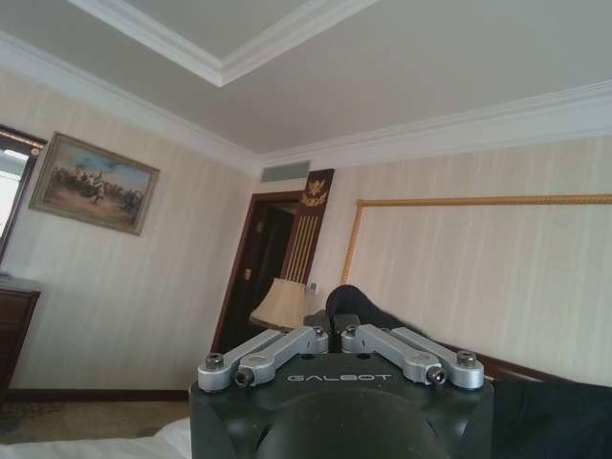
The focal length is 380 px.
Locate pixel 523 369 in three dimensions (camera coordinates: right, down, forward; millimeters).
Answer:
(925, 578, 1603)

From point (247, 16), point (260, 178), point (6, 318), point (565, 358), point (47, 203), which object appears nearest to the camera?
point (565, 358)

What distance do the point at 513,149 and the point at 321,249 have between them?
1.429 meters

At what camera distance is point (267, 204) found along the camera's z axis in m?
3.656

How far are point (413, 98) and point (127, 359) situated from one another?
2990 mm

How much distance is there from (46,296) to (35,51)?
1.767m

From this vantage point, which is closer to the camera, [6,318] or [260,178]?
[6,318]

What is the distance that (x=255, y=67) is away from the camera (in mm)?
2214

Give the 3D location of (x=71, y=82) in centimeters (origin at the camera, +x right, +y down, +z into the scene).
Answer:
(-178.8, -115.1, 282.5)

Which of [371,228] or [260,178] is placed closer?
[371,228]

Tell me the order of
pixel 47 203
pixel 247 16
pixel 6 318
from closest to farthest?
pixel 247 16 < pixel 6 318 < pixel 47 203

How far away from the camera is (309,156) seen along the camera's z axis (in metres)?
3.275

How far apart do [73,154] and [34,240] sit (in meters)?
0.696

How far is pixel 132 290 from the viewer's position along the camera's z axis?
317.7 centimetres

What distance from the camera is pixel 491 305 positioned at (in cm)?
182.1

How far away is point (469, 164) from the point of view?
2112 millimetres

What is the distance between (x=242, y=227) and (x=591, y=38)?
3016mm

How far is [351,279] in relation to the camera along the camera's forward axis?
254.1 centimetres

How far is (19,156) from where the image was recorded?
261.3 centimetres

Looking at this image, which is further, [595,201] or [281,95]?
[281,95]

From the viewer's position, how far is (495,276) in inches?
72.54

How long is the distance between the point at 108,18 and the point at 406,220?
6.849 feet

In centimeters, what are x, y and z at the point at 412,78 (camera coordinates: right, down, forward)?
(55.9, -83.1, 200.0)
